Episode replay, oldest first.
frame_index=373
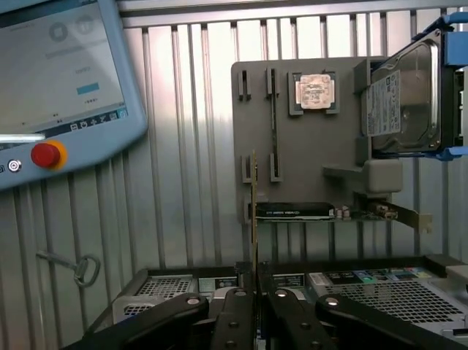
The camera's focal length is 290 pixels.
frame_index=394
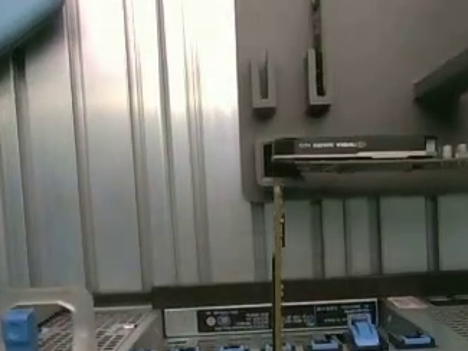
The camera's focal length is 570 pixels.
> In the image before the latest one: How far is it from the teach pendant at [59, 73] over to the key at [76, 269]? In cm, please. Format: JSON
{"answer_cm": 26.3}
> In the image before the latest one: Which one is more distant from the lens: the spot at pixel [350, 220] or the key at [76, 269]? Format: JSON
{"answer": "key at [76, 269]"}
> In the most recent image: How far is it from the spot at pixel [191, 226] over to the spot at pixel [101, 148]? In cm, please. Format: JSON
{"answer_cm": 8.1}
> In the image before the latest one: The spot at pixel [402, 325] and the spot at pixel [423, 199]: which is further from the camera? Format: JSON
{"answer": "spot at pixel [423, 199]"}
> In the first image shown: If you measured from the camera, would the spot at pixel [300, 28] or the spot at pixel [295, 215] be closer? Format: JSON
{"answer": "spot at pixel [295, 215]"}
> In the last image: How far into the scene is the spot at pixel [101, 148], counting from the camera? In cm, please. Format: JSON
{"answer_cm": 39.2}
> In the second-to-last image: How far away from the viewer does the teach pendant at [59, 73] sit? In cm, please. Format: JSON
{"answer_cm": 35.8}
